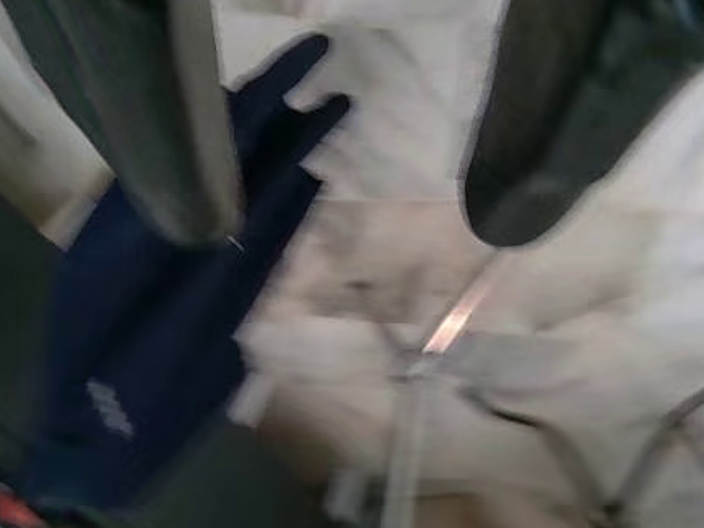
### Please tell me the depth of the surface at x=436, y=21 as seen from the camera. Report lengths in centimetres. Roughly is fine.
95

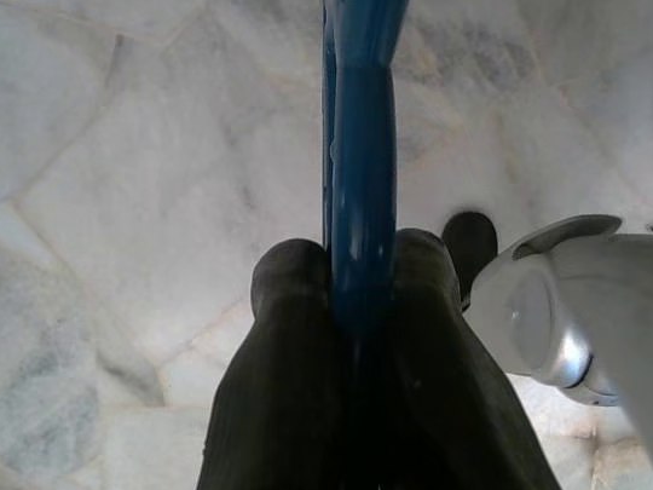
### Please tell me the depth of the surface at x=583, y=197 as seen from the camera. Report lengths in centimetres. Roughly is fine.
58

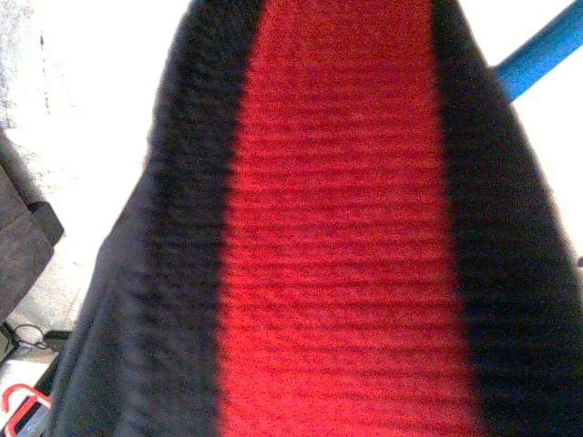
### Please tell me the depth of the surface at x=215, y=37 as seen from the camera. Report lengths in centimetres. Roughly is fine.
7

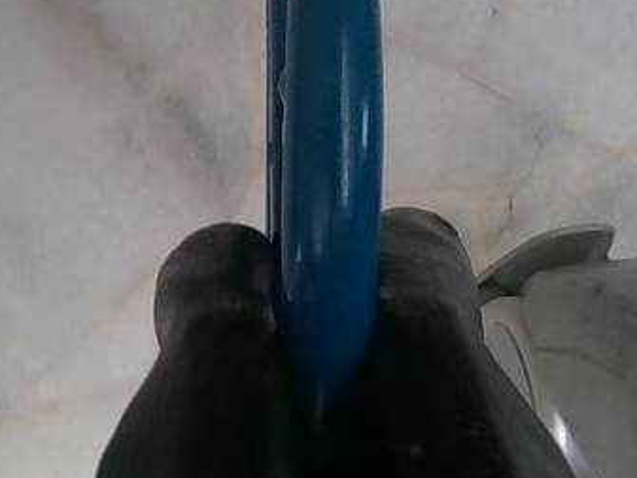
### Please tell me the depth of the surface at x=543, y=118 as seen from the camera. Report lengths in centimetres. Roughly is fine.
59

